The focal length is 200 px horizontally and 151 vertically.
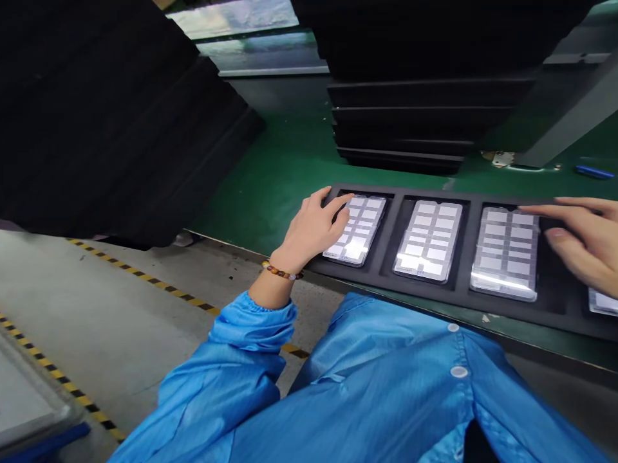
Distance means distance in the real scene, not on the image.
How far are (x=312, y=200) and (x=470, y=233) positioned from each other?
0.256 metres

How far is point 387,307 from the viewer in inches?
15.43

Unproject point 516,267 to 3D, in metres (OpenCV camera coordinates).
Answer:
(0.277, 0.065, 0.222)

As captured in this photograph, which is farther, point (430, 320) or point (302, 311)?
point (302, 311)

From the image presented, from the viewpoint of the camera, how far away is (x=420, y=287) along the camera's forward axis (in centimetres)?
25.3

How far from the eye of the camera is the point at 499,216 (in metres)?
0.250

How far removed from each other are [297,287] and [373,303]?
2.557ft

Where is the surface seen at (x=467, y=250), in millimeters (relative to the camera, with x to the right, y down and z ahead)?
(221, 35, 246)

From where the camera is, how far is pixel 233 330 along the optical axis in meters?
0.297

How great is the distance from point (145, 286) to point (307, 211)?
1.911m

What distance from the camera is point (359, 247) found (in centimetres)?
31.9

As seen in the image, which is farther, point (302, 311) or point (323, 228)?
point (302, 311)

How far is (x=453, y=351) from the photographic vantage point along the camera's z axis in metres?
0.253

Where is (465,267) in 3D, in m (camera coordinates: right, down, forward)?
(0.212, 0.067, 0.239)

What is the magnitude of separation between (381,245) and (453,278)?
115 mm

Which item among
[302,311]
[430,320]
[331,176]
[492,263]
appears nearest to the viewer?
[492,263]

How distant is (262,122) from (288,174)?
22.5 cm

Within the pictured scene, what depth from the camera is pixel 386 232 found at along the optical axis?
0.986ft

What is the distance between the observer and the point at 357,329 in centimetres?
39.4

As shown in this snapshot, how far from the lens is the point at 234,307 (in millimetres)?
318

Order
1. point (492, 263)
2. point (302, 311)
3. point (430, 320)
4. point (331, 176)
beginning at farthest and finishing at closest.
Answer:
point (302, 311)
point (331, 176)
point (430, 320)
point (492, 263)

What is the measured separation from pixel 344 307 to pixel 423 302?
247 millimetres

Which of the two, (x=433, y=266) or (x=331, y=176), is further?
(x=331, y=176)
